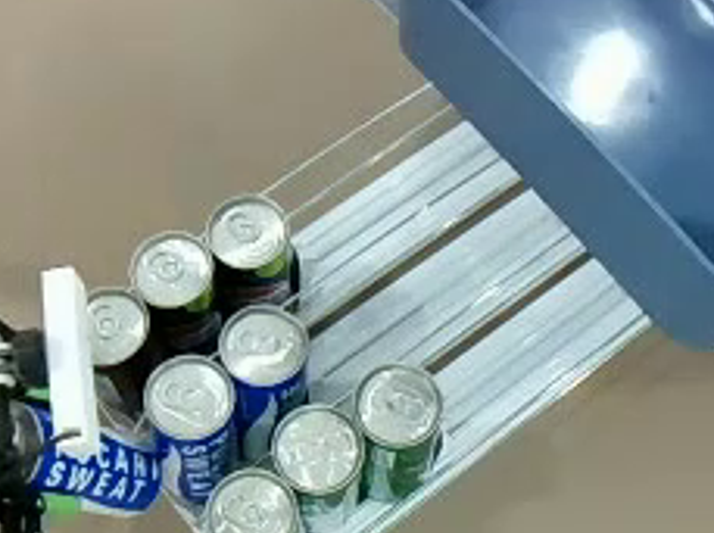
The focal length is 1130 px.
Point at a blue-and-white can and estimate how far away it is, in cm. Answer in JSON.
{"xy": [185, 403], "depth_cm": 62.1}
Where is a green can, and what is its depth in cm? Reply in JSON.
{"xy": [247, 518], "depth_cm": 60.7}
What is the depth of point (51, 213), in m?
0.806
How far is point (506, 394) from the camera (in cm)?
78.5
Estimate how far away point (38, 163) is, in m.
0.817
